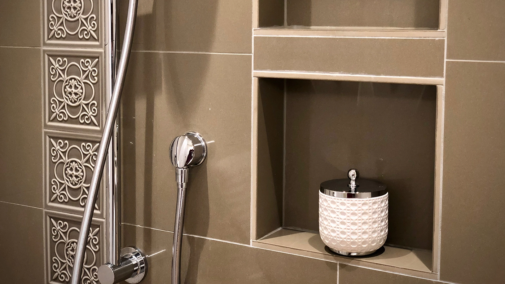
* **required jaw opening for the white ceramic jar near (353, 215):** 0.1 m.
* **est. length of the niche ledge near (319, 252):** 0.3 m.
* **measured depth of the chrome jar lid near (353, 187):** 1.3 m.
